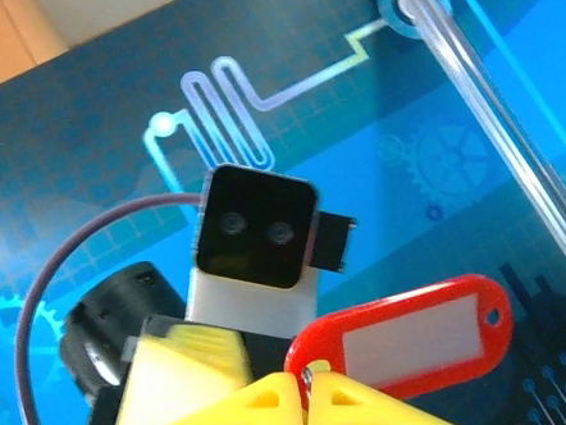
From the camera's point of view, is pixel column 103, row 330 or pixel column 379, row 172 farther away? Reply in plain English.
The more distant is pixel column 379, row 172.

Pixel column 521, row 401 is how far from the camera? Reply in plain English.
Depth: 74 cm.

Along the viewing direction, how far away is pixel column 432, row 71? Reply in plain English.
Estimated at 83 cm.

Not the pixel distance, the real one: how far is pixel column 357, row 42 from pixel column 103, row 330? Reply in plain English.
Around 71 cm.

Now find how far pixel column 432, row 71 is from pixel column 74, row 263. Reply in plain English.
The distance is about 64 cm.

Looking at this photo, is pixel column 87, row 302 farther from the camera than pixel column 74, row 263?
No.

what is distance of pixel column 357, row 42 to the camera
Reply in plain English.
Roughly 83 cm from the viewpoint.

